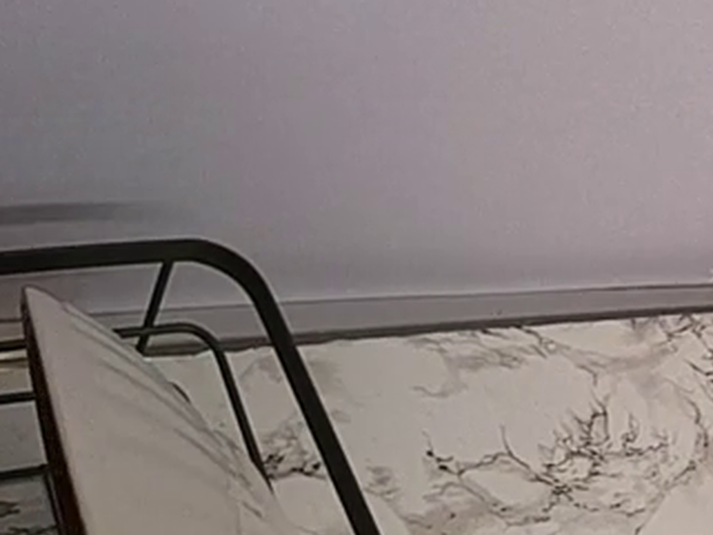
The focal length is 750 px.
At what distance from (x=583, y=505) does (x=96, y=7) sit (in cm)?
34.8

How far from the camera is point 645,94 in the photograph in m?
0.388

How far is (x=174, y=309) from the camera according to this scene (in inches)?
14.36

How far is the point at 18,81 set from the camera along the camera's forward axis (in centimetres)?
24.3

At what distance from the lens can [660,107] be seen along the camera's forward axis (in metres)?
0.402

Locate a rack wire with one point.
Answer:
[314, 416]

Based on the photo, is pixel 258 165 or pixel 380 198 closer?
pixel 258 165

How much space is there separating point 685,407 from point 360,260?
10.49 inches

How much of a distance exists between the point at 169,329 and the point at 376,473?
121 mm

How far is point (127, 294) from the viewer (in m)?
0.346

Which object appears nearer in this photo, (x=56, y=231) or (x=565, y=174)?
(x=56, y=231)

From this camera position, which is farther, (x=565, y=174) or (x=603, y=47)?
(x=565, y=174)

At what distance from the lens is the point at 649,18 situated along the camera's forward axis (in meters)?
0.341

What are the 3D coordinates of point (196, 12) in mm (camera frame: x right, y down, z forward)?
(-55, -92, 254)

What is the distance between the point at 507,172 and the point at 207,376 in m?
0.192

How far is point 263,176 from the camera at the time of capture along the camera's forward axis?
33.4 cm

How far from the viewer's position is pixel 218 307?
378mm

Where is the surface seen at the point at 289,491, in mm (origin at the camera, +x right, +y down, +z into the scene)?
(-30, 101, 327)
